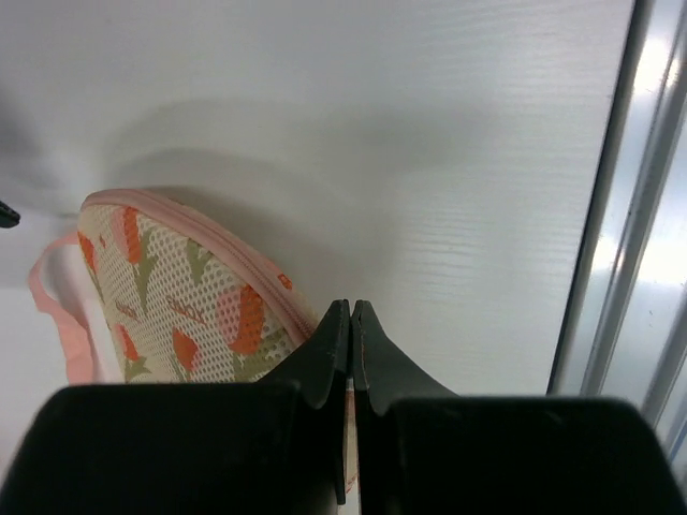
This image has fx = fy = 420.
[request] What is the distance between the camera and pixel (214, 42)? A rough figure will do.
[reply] About 17 centimeters.
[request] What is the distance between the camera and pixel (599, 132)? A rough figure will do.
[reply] About 16 centimeters.
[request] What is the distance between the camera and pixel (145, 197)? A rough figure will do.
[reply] About 16 centimeters.
